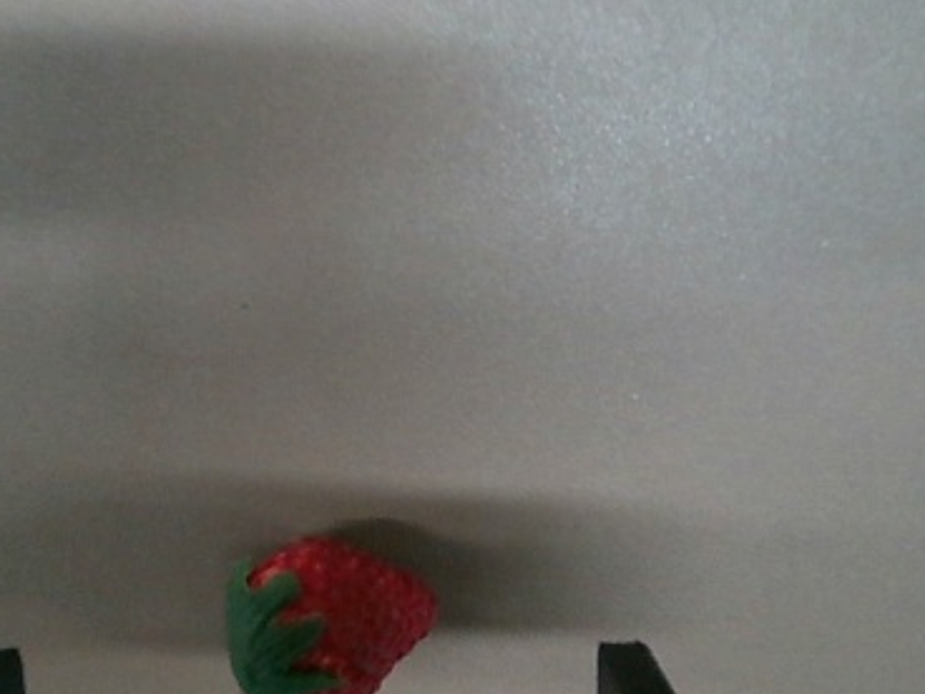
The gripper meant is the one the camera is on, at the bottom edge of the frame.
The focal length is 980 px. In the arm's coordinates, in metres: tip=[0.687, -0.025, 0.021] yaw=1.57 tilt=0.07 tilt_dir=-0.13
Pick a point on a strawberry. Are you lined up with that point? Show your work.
Strawberry: at (325, 619)
Going straight down, the gripper lands at: (316, 649)
Offset right in the image ~ 0.001 m
Offset up in the image ~ 0.003 m
Image right, in the arm's axes = (cos(yaw), sin(yaw)) = (cos(1.57), sin(1.57)) = (0.001, 1.000)
Image up, in the arm's axes = (-sin(yaw), cos(yaw)) = (-1.000, 0.001)
Move = offset right * image right + offset up * image up = 0.001 * (0.001, 1.000) + 0.003 * (-1.000, 0.001) = (-0.003, 0.001) m
New position = tip + move = (0.687, -0.025) + (-0.003, 0.001) = (0.684, -0.024) m
Length of the move = sqrt((-0.003)**2 + 0.001**2) = 0.003 m
Lined up (within 0.02 m)? 0.003 < 0.02, so yes
